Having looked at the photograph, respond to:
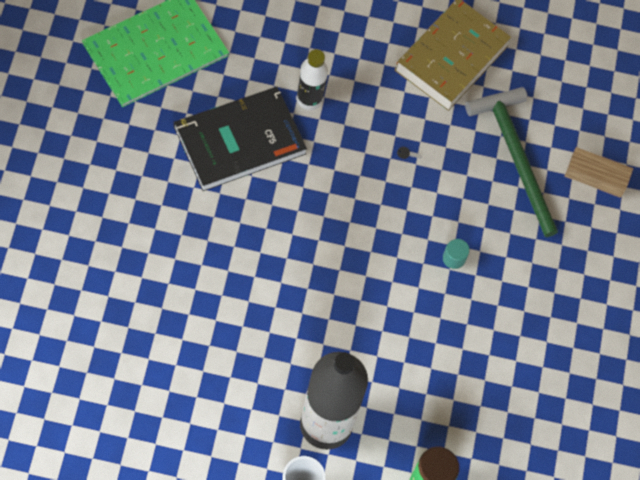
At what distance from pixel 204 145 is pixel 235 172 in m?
0.07

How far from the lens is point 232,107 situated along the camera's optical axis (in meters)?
2.90

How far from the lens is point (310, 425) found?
8.578ft

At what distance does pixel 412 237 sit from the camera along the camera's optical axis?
285.6cm

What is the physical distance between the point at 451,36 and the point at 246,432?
835 mm

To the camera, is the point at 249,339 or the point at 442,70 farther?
the point at 442,70

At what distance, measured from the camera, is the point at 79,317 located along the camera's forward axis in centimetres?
274.4

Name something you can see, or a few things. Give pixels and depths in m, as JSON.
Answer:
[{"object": "book", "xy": [452, 54], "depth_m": 2.974}, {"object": "cylinder", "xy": [456, 254], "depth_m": 2.806}]

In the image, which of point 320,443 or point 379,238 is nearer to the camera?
point 320,443

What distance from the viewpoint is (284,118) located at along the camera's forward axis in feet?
9.53

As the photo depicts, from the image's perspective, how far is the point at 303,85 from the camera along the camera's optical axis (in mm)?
2872

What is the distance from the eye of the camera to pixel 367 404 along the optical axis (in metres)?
2.73

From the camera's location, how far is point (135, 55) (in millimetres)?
2942

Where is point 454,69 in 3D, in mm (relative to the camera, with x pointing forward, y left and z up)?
(2962, -244, 309)

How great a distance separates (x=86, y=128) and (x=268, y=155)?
1.071ft

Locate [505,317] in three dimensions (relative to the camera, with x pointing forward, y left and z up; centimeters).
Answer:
(281.0, -31.9, -13.3)

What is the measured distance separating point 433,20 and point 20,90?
0.77 metres
